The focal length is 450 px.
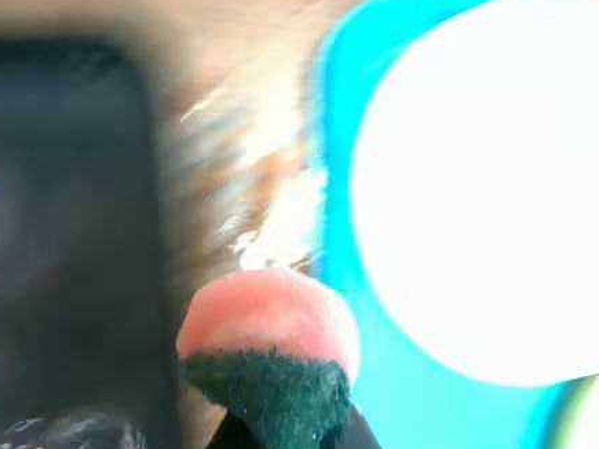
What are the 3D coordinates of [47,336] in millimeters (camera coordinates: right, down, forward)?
(-108, 48, 188)

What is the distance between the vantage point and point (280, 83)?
8.45 inches

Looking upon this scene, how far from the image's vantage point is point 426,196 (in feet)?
0.725

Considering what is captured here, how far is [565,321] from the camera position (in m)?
0.235

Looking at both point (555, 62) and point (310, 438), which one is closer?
point (310, 438)

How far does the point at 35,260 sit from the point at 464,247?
199mm

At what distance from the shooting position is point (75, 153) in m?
0.191

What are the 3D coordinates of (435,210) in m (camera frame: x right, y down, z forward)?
(0.067, -0.007, 0.221)

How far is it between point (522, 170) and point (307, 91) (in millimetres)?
118

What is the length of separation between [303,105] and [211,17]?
0.194ft

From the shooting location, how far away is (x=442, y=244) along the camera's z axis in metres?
0.222

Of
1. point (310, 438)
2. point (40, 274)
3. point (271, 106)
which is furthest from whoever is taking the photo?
point (271, 106)

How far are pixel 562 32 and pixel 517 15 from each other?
0.091ft

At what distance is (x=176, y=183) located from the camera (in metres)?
0.201

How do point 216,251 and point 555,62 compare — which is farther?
point 555,62

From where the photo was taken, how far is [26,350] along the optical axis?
0.610 feet

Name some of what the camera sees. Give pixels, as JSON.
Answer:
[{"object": "sponge", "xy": [269, 351]}]

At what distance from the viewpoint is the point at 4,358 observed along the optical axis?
18.4cm
